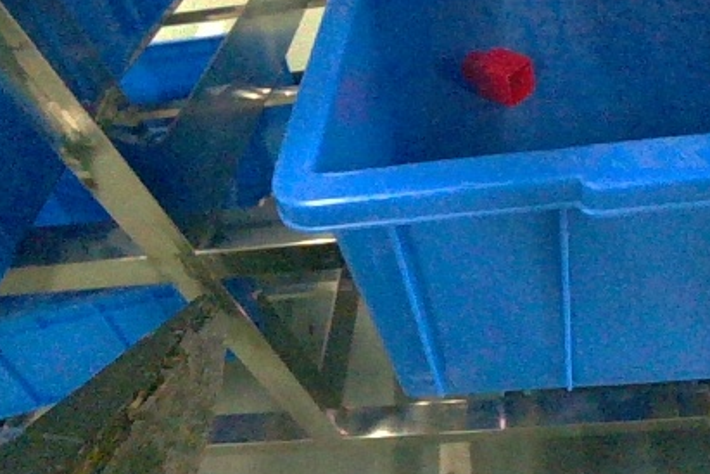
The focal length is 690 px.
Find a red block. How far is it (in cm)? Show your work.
Pixel: (500, 75)
Opposite edges: (462, 76), (534, 76)
Apparent size = 534 − 462 = 72 px
Physical size ≈ 6.3 cm
Depth = focal length × physical size / apparent size = 690 × 6.3 / 72 = 60.4 cm
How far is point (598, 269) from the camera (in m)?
0.28
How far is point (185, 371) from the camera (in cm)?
8.4
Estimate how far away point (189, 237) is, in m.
0.49
